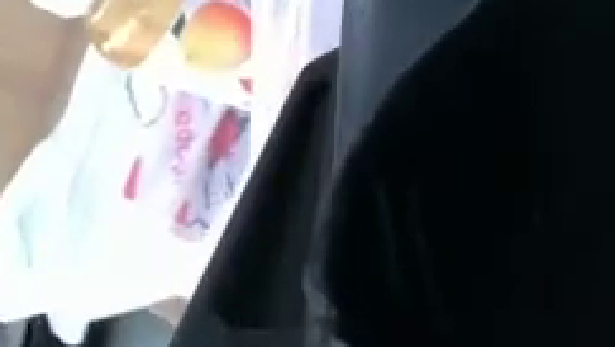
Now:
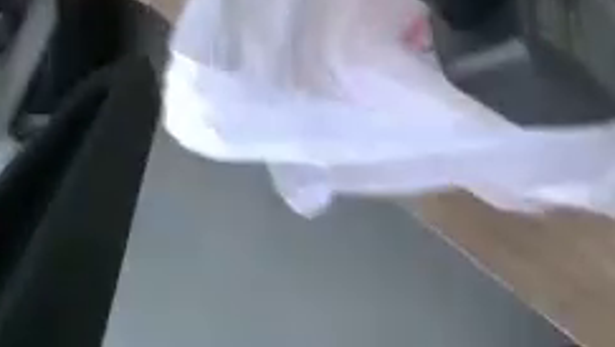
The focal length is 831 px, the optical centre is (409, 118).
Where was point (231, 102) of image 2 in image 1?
[20, 286]
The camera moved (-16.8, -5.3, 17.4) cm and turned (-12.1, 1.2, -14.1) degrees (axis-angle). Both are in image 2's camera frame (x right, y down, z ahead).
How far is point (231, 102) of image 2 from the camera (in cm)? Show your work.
In image 1: (20, 286)
Lens distortion: small
With the camera's turn undone = (20, 286) rotated by (12.1, -1.2, 14.1) degrees = (-6, 9)
Disparity in x = -6 - 231 = -237 px
Pixels from centre = -6 - 409 = -415 px
Depth = (focal length × move right - pixels from centre × move ahead) / disparity = (831 × (-16.8) - (-415) × 17.4) / (-237) = (-13960.8 - (-7221)) / (-237) = -6739.8 / (-237) = 28.4 cm
